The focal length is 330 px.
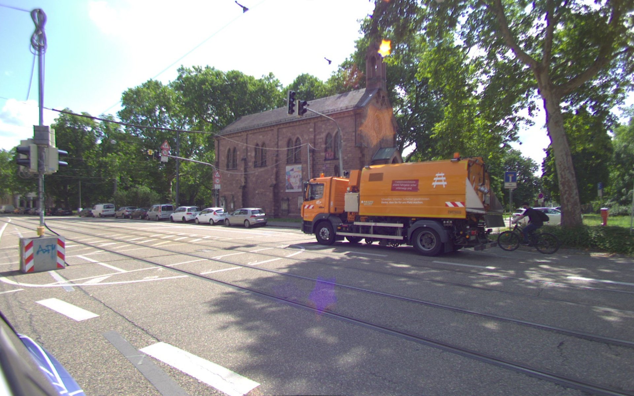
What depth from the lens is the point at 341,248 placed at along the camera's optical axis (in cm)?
1095

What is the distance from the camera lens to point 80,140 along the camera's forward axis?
63786 mm

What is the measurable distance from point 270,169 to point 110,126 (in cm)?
4697

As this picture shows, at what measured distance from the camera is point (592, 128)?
16.1 metres

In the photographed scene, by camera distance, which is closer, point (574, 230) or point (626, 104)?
point (574, 230)

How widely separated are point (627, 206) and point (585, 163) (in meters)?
9.47

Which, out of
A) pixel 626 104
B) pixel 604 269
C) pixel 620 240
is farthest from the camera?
pixel 626 104

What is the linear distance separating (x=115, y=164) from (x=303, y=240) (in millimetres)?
53453

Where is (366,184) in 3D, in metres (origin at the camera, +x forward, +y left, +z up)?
(12.25, -2.01, 0.45)

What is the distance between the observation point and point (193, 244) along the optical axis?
12074 millimetres

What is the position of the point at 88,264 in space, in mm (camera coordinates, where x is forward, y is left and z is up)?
(8042, 5467, -1598)

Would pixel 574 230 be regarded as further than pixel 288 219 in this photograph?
No

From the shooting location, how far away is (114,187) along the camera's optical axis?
65553 mm

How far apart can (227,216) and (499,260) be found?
71.2 ft

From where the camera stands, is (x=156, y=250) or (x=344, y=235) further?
(x=344, y=235)

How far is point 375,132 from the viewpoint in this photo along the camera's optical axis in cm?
3064

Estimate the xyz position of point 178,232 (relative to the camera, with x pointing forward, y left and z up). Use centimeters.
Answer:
(1735, 702, -184)

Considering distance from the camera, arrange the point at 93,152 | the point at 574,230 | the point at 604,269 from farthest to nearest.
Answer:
the point at 93,152 > the point at 574,230 > the point at 604,269

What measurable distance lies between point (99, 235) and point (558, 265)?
18.3m

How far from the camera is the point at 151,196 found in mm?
59595

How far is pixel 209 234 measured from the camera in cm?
1666

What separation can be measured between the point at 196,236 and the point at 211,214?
45.4 feet

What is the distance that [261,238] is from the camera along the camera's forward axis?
14466 millimetres
